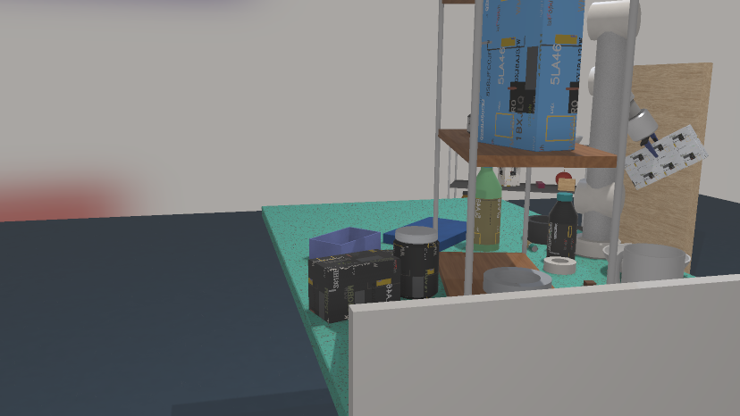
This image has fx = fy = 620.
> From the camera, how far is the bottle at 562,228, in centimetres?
123.3 cm
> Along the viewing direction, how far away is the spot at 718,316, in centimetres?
68.2 cm
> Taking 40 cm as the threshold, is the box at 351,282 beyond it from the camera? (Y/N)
Y
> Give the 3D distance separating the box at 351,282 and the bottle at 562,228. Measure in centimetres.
50.5 cm
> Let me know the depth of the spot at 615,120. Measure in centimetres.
125.7 cm
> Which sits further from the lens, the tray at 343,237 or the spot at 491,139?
the tray at 343,237
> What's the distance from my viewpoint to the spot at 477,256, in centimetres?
125.4 cm
